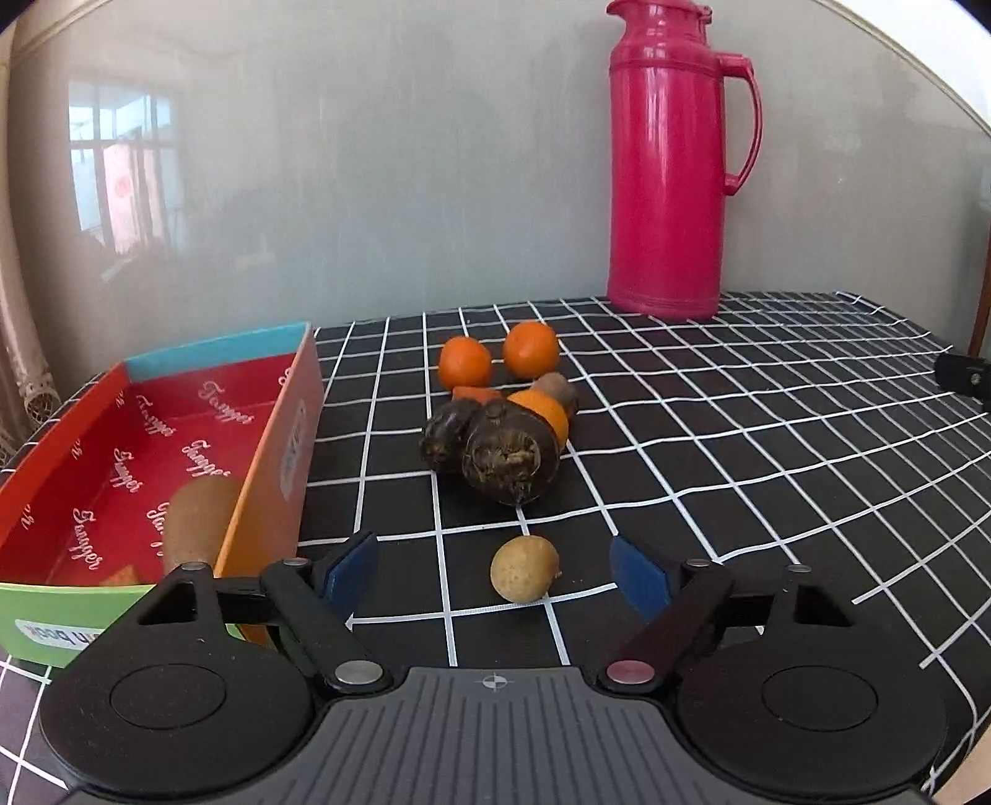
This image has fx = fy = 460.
The real width of the small tan round fruit at pixel (523, 569) is roughly 26 millimetres.
In terms of distance to the camera, between the tall pink thermos at pixel (666, 161) and the brown kiwi-like fruit at pixel (198, 523) the larger belongs to the tall pink thermos.
Between the small tan round fruit at pixel (523, 569) and the red box at pixel (145, 433), the one that lies farther from the camera is the red box.
The tall pink thermos at pixel (666, 161) and the brown kiwi-like fruit at pixel (198, 523) are 483 millimetres apart.
